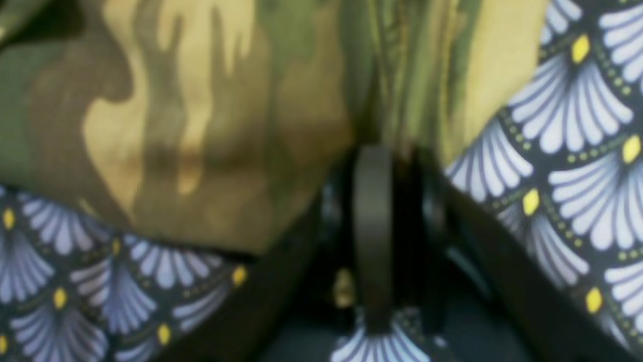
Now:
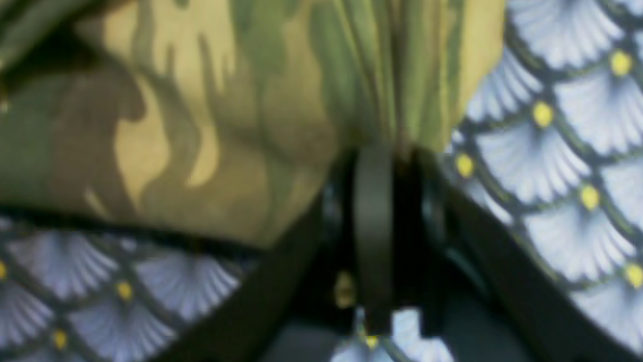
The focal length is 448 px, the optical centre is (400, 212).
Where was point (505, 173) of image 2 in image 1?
out of view
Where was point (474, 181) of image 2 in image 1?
out of view
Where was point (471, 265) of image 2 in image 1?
on the gripper
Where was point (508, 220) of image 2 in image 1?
out of view
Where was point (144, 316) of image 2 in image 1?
out of view
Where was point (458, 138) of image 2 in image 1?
hidden
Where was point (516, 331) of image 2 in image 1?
on the gripper
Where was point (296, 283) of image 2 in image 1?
on the gripper
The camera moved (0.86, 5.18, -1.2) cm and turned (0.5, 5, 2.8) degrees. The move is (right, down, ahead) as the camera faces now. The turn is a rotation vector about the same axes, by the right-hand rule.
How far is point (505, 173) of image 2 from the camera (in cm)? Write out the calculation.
Same point in image 1: out of view, so can't triangulate
Depth ≈ 13.4 cm
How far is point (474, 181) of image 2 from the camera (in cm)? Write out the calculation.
Same point in image 1: out of view, so can't triangulate
Depth ≈ 13.4 cm
